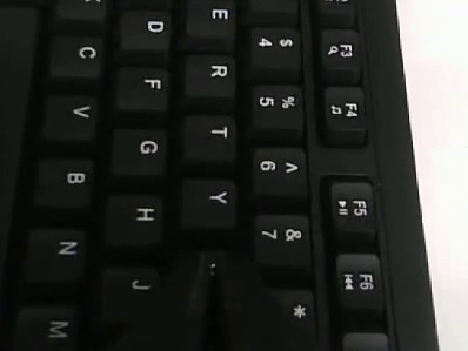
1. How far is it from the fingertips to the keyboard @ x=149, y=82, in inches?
Estimated at 2.8in.
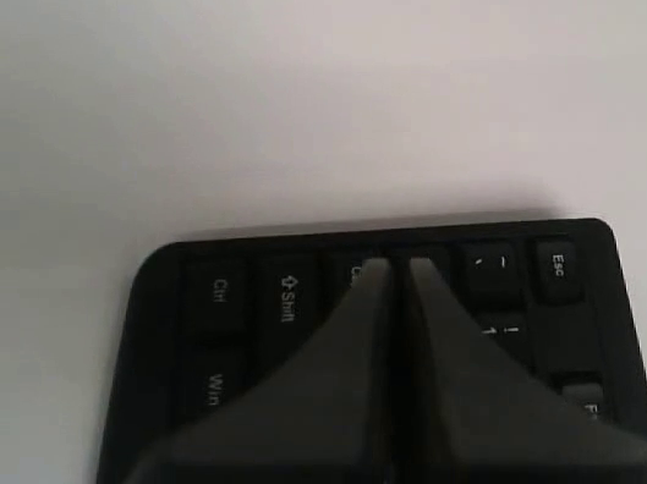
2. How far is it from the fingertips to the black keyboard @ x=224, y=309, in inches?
Estimated at 2.5in.
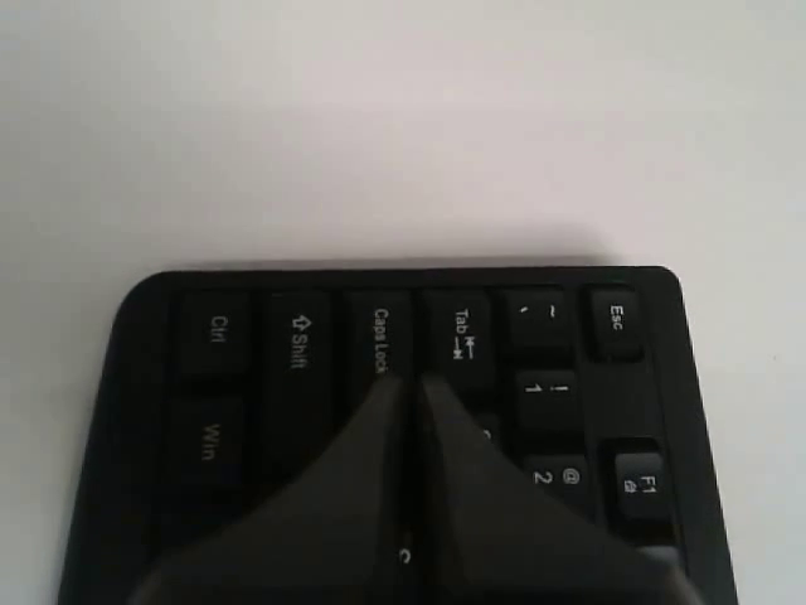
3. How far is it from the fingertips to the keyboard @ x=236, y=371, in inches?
Estimated at 1.8in.
